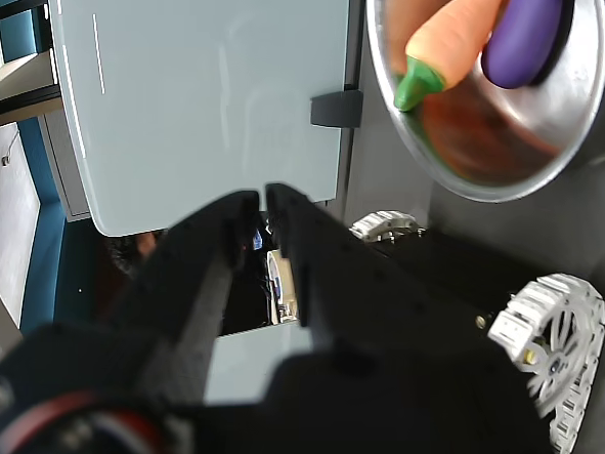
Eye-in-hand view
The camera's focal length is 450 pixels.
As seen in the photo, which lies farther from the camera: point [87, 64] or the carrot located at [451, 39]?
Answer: point [87, 64]
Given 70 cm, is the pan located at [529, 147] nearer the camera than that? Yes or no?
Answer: yes
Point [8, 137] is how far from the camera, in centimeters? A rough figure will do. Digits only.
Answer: 344
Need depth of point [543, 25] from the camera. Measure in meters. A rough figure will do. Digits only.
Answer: 0.22
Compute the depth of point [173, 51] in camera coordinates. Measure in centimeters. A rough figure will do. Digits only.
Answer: 48
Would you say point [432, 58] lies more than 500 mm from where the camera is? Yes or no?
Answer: no
